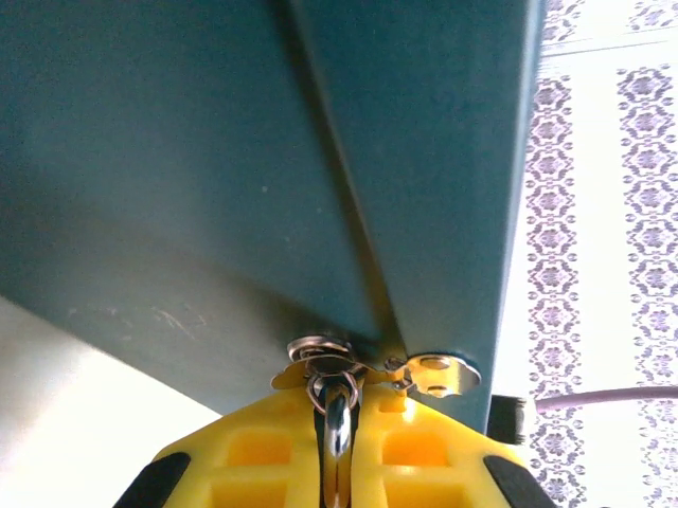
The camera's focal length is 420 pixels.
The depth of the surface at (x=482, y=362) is 3in.
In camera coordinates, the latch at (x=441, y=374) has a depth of 3in.
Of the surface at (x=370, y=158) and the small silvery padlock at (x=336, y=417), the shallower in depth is the surface at (x=370, y=158).
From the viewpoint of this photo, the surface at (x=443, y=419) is 3in away.
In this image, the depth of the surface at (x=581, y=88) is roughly 26in.
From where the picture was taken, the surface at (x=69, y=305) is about 3in away.
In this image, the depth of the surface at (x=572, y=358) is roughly 23in.
